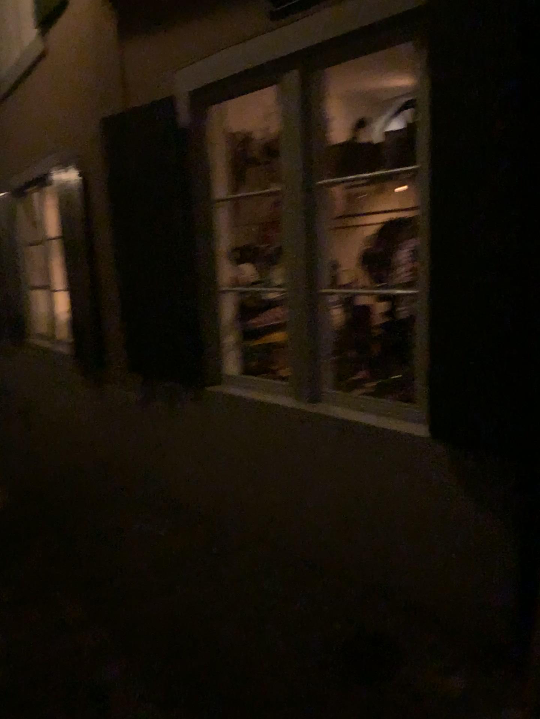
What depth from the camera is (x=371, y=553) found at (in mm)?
2627

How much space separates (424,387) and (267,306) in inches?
53.0

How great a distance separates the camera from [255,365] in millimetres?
3473

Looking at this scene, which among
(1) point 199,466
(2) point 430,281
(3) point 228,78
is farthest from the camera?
(1) point 199,466

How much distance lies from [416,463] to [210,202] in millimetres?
1700

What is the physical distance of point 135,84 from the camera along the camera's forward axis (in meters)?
3.39

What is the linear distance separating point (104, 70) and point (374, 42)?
6.72 ft

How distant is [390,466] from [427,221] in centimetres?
100

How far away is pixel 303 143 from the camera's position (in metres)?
2.65

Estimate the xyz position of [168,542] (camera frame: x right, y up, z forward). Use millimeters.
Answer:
(-534, -1017, 3201)

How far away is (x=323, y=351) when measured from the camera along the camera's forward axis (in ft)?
9.06

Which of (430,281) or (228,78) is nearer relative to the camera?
(430,281)

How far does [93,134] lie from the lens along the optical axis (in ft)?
13.1

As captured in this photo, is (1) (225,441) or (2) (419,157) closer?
(2) (419,157)

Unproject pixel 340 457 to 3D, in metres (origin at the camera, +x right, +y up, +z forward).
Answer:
(0.32, -0.47, 2.68)

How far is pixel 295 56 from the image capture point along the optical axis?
258 centimetres

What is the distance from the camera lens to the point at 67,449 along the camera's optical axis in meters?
4.86

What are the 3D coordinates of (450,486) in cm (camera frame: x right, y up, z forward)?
(69, -51, 228)

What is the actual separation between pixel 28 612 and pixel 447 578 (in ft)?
5.98

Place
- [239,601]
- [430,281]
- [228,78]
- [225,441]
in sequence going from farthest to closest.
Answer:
[225,441] > [228,78] > [239,601] > [430,281]

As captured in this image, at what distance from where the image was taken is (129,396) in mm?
4078

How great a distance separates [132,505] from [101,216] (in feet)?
6.36
